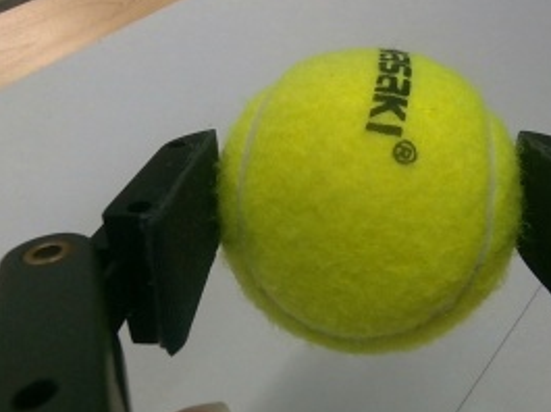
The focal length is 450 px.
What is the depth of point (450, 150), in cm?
8.9
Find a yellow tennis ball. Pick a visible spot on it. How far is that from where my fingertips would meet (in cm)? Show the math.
Where the fingertips would meet: at (356, 182), depth ~ 10.8 cm
Yellow tennis ball: at (369, 200), depth ~ 8.6 cm
Ahead = object depth - fingertip depth = 8.6 - 10.8 = -2.2 cm
Right of the fingertips ~ 0.1 cm
Down from the fingertips ~ 0.4 cm
Distance = sqrt(ahead**2 + right**2 + down**2) = sqrt((-2.2)**2 + 0.1**2 + 0.4**2) = 2.2 cm
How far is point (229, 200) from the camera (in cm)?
9.8
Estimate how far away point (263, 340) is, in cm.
19.6
